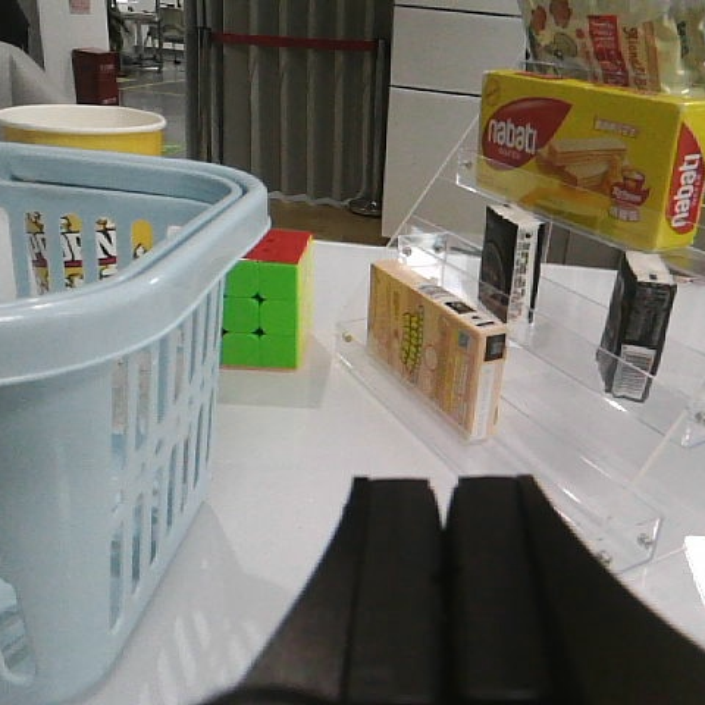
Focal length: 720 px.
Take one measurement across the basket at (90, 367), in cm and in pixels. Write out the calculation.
Physical span: about 24.2 cm
Edge pixels: (116, 154), (116, 655)
Span in pixels = 655 - 154 = 501 px
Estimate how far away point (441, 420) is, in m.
0.52
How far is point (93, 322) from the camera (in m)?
0.20
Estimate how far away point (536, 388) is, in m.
0.59
